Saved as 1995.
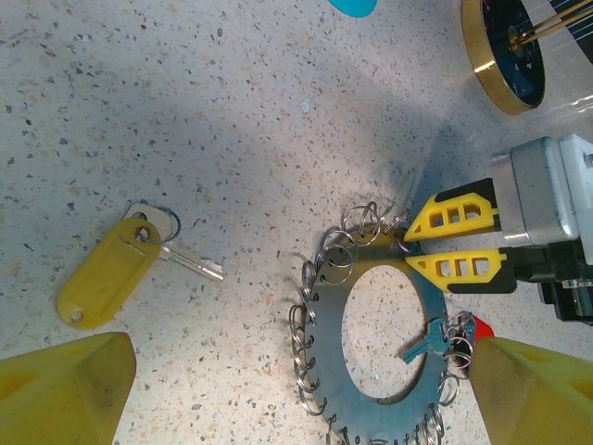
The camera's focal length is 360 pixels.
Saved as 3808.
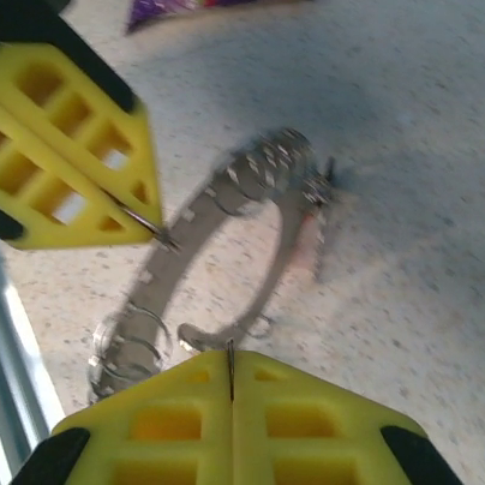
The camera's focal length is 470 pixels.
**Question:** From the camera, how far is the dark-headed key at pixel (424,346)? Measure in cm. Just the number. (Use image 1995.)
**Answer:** 25.1

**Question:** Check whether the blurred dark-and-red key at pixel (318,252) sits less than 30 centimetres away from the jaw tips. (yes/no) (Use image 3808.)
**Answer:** yes

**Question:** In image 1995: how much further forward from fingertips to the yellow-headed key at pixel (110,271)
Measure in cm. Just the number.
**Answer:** 5.1

